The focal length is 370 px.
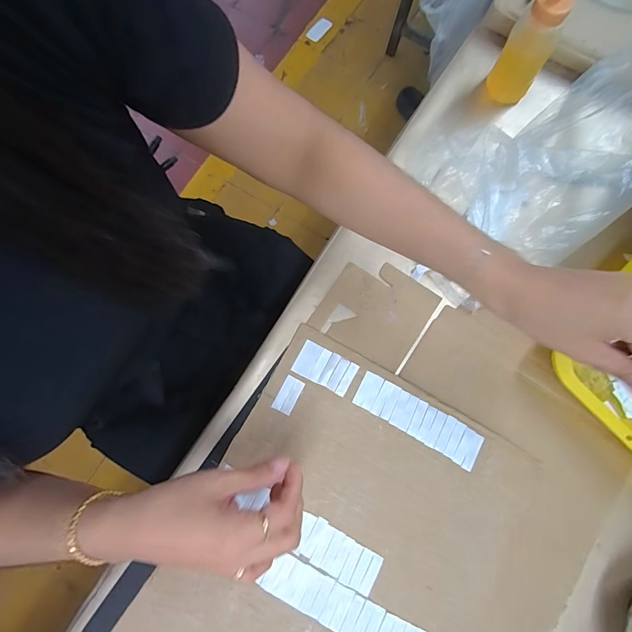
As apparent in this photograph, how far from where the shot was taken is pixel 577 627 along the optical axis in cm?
35.0

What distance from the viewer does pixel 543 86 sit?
0.436 metres

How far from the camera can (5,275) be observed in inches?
7.40

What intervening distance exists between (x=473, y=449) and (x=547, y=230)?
0.744 ft

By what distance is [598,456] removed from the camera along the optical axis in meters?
0.363

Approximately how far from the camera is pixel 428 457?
14.61 inches

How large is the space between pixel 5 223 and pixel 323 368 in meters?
0.281

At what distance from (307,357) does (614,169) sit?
13.18 inches

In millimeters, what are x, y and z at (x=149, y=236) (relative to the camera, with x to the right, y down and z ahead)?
(-103, -50, 233)

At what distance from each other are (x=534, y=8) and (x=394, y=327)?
33.9 centimetres

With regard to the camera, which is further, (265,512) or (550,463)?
(550,463)

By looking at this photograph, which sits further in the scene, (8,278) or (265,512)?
(265,512)

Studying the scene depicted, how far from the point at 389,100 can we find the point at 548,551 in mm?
1341

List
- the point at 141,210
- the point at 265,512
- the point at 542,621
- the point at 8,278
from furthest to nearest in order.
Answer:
the point at 542,621 > the point at 265,512 > the point at 141,210 > the point at 8,278

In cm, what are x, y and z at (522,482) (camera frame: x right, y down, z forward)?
(20.4, 16.3, 36.3)

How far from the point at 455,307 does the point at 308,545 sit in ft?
0.919

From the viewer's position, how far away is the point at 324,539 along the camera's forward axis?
36.3cm

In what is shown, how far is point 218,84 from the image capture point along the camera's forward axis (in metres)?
0.213

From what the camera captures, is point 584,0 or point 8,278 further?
point 584,0

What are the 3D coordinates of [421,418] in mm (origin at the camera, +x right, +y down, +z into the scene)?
(108, 103, 377)

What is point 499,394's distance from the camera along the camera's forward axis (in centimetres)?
38.1

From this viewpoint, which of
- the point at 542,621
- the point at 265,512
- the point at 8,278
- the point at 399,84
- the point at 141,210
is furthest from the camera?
the point at 399,84

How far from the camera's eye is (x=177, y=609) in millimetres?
362
